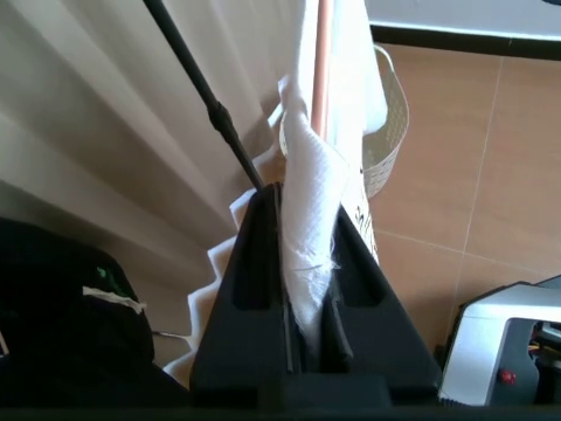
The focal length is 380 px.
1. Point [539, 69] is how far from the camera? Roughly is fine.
56 in.
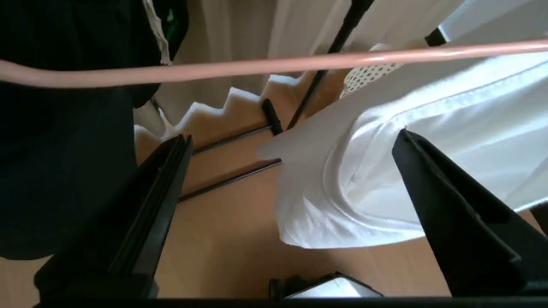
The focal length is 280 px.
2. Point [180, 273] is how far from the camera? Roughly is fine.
41 in.
